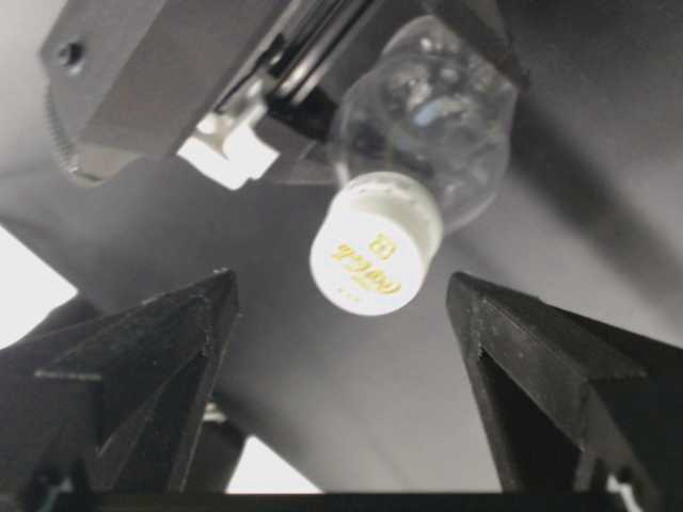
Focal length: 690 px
the white bottle cap width across: 3.1 centimeters
